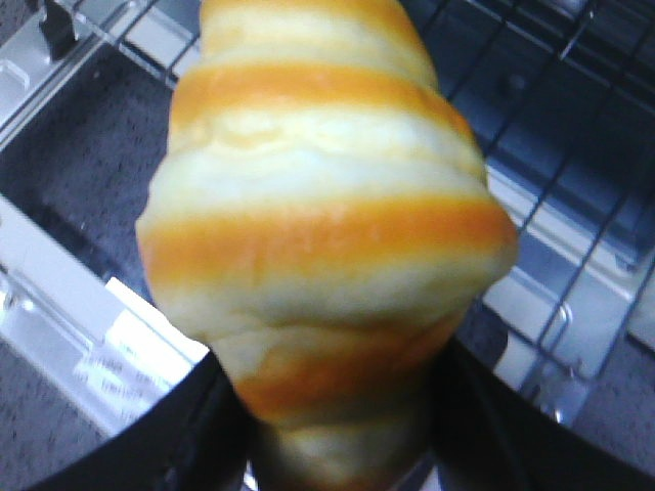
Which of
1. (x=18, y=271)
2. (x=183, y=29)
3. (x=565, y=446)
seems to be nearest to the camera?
(x=565, y=446)

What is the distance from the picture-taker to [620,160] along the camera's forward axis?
23.6 cm

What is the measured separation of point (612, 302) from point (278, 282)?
0.175 m

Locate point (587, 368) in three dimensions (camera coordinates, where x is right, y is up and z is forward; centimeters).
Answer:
(10.2, -5.2, 19.8)

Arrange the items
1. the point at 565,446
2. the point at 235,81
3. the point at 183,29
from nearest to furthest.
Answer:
the point at 565,446, the point at 235,81, the point at 183,29

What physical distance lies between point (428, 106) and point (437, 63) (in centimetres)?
16.9

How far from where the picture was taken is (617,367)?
23.8 cm

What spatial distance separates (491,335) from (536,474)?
0.145m

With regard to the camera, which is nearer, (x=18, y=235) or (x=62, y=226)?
(x=18, y=235)

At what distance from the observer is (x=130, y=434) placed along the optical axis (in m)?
0.079

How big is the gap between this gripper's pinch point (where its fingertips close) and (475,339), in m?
0.107

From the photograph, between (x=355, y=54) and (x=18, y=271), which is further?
(x=18, y=271)

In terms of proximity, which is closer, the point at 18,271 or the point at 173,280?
the point at 173,280

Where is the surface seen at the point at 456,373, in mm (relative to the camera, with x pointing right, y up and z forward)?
(25, -26, 95)

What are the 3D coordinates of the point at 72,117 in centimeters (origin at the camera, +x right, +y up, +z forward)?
(-12.6, 5.8, 25.4)

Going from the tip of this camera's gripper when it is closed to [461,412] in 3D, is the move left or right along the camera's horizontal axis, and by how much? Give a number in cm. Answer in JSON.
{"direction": "right", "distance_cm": 2.1}

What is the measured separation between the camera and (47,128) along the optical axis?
0.240 m

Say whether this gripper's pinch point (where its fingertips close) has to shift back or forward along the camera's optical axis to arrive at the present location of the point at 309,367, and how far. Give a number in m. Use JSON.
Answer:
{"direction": "back", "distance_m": 0.031}

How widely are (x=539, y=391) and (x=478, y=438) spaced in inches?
5.15

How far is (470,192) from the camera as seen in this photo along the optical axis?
91mm

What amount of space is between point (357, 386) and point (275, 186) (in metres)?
0.037

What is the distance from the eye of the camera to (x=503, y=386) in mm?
89

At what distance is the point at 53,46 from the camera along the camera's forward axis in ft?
0.756

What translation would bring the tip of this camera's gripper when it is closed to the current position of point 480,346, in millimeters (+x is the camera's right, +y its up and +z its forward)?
(60, -14, 88)

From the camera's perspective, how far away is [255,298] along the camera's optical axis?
83 mm

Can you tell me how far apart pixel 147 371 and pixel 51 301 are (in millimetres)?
49

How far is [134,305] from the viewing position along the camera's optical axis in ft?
0.678
